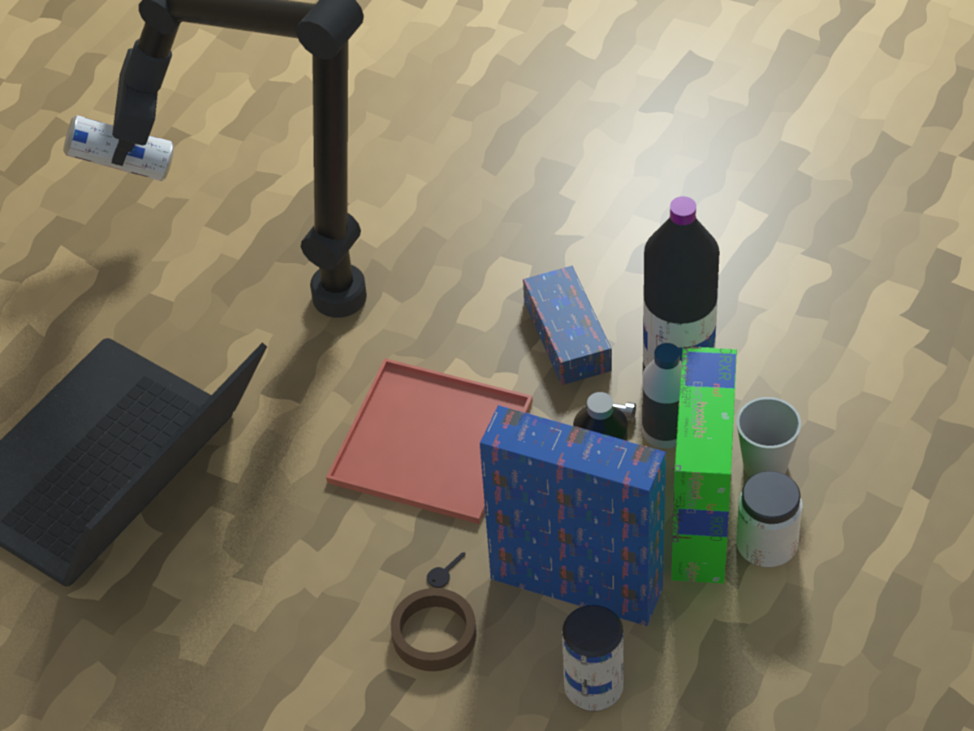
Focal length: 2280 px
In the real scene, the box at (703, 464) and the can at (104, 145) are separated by 0.93 metres, point to point.
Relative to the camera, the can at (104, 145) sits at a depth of 2.90 metres.
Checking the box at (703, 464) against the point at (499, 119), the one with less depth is the box at (703, 464).
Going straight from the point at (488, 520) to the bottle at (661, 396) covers 0.28 metres.
